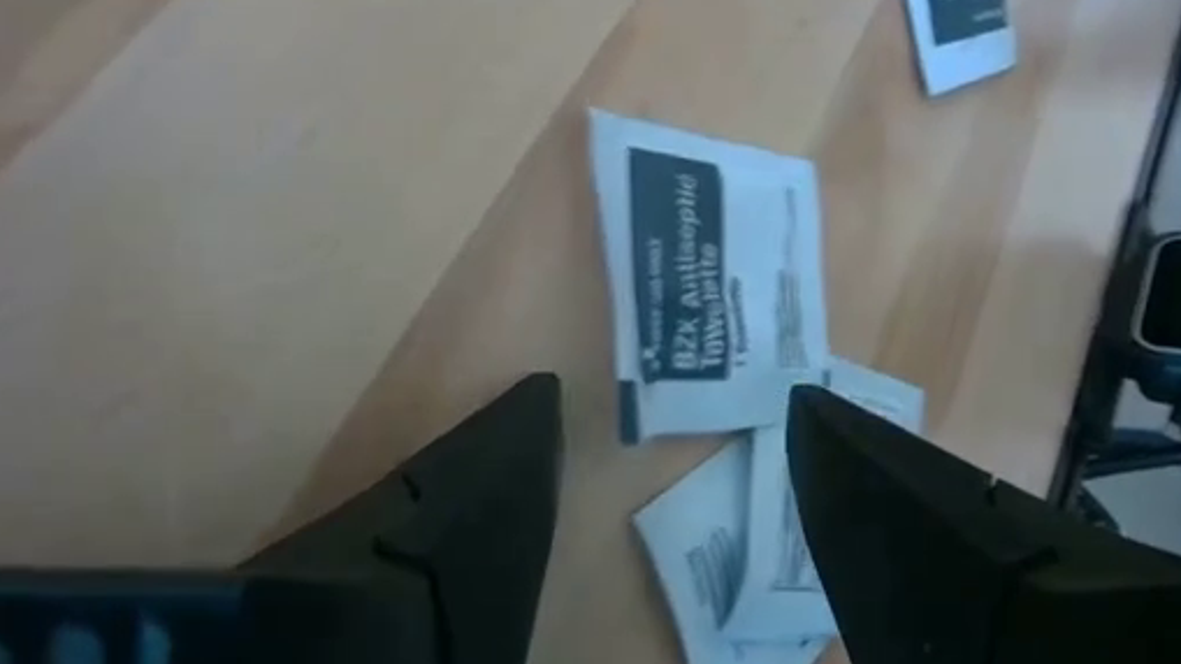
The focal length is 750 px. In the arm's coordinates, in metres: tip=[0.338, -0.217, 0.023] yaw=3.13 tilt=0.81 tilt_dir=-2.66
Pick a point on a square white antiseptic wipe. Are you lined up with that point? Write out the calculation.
Square white antiseptic wipe: pixel (711, 289)
Going straight down, the gripper lands at: (628, 407)
Error right in the image ≈ 0.018 m
Error up in the image ≈ 0.018 m
Image right, in the arm's axes = (cos(yaw), sin(yaw)) = (cos(3.13), sin(3.13)) = (-1.000, 0.012)
Image up, in the arm's axes = (-sin(yaw), cos(yaw)) = (-0.012, -1.000)
Move = error right × image right + error up × image up = 0.018 × (-1.000, 0.012) + 0.018 × (-0.012, -1.000) = (-0.018, -0.018) m
Target = tip + move = (0.338, -0.217) + (-0.018, -0.018) = (0.320, -0.235) m
Distance to move = √((-0.018)² + (-0.018)²) = 0.025 m
Lined up (within 0.02 m)? 0.025 ≥ 0.02, so no
